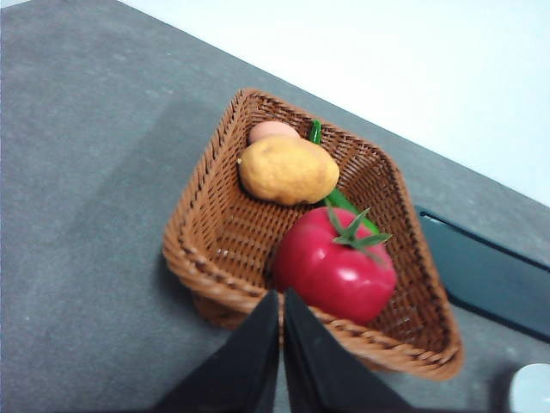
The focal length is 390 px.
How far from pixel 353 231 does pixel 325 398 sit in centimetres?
19.2

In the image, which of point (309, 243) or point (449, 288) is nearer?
point (309, 243)

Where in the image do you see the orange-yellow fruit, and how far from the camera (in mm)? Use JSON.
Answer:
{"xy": [287, 169], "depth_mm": 332}

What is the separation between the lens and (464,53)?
0.670 metres

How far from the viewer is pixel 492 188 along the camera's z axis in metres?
0.781

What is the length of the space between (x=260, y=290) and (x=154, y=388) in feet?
0.250

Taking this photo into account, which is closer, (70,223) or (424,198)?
(70,223)

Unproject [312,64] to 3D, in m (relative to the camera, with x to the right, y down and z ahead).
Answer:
(0.054, -0.248, 0.685)

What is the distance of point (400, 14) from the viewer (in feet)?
2.081

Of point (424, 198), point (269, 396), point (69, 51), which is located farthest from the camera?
point (424, 198)

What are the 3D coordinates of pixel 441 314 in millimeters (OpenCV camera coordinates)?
(107, 72, 262)

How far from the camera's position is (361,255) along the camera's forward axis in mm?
243

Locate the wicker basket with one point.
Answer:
(207, 249)

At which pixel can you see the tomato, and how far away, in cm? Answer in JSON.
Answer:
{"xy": [335, 269], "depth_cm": 23.4}

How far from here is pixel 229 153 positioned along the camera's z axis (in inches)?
12.63

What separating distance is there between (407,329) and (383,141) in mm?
479

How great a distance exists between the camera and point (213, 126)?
1.495 feet

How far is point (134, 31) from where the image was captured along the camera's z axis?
567mm

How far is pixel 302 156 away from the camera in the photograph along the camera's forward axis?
1.110ft

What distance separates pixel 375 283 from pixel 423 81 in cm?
57.2
